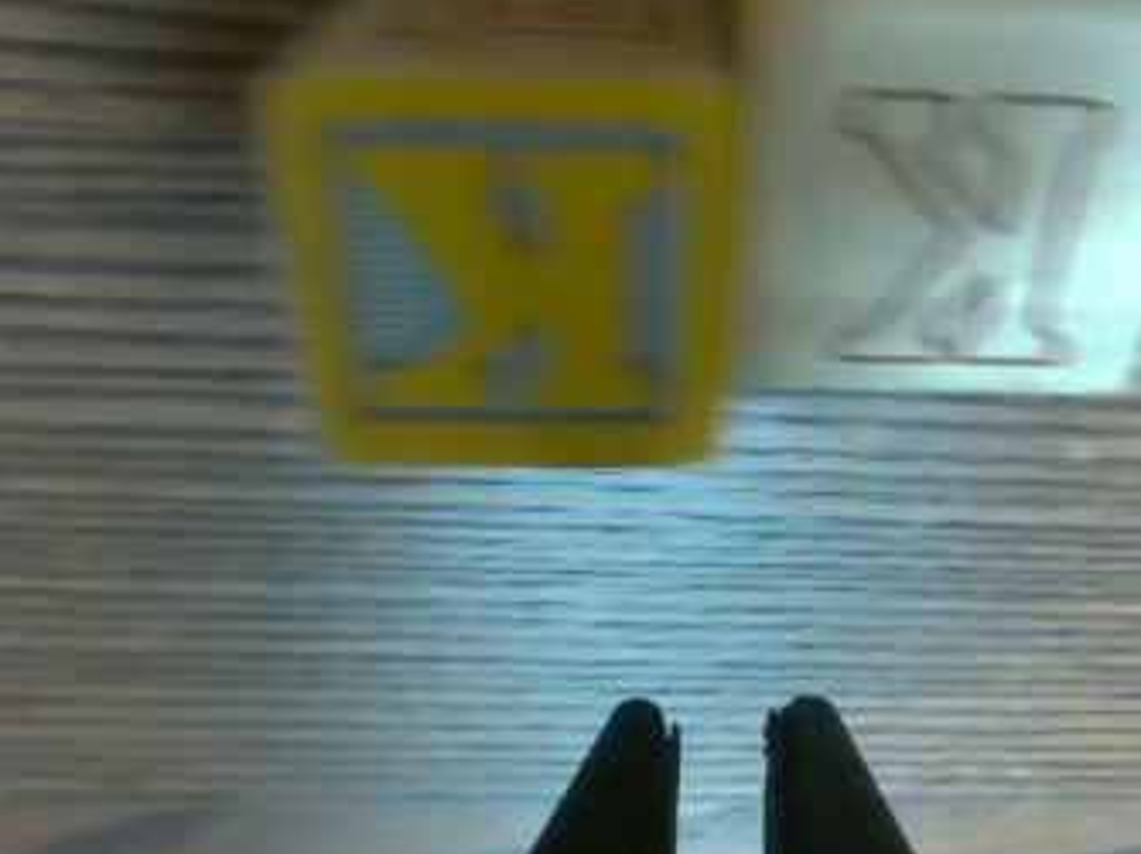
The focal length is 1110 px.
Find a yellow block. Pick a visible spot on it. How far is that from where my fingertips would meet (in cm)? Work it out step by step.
Where the fingertips would meet: at (695, 760), depth ≈ 9.5 cm
Yellow block: at (503, 111), depth ≈ 6.8 cm
Forward = object depth - fingertip depth = 6.8 - 9.5 = -2.7 cm
Right of the fingertips ≈ -1.1 cm
Down from the fingertips ≈ -4.9 cm
Total distance = √(forward² + right² + down²) = √((-2.7)² + (-1.1)² + (-4.9)²) = 5.7 cm
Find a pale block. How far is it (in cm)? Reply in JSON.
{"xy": [988, 63], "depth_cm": 6.7}
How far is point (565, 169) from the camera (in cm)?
7.0
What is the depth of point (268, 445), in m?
0.115
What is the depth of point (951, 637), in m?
0.133
